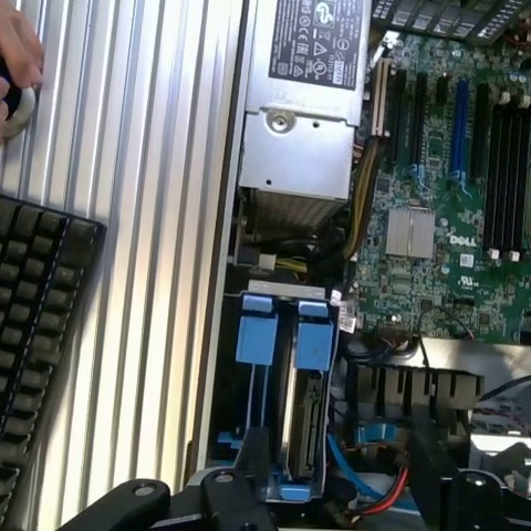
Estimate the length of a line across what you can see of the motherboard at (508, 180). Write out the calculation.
True size ≈ 28.9 cm
Edges: (496, 343), (519, 42)
Apparent size = √((519 − 496)² + (343 − 42)²) = 302 px
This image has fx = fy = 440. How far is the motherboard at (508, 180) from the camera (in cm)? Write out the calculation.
Distance = focal length × true size / apparent size = 440 × 28.9 / 302 = 42.1 cm
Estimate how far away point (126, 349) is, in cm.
39.2
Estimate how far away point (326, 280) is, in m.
0.337
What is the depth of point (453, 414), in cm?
32.0
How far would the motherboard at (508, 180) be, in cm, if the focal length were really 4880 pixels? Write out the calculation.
Distance = focal length × true size / apparent size = 4880 × 28.9 / 302 = 467.0 cm
